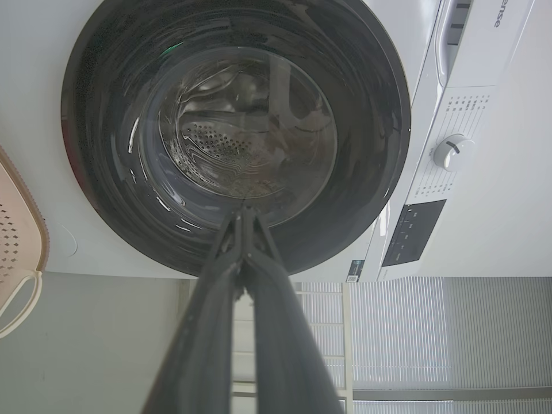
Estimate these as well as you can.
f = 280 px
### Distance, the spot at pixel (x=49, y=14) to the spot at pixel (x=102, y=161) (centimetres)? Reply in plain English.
The distance separating the spot at pixel (x=49, y=14) and the spot at pixel (x=102, y=161) is roughly 20.5 centimetres.

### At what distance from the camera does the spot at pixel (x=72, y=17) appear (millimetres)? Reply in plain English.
The z-distance from the camera to the spot at pixel (x=72, y=17) is 331 millimetres.

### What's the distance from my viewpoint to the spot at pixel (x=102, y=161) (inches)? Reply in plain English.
From where the picture was taken, the spot at pixel (x=102, y=161) is about 16.2 inches away.

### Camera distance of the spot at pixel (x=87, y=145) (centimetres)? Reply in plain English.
From where the picture was taken, the spot at pixel (x=87, y=145) is about 39.4 centimetres away.

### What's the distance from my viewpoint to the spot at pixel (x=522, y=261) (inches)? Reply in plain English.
The spot at pixel (x=522, y=261) has a depth from the camera of 27.1 inches.

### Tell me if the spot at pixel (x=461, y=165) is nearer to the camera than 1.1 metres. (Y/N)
Y

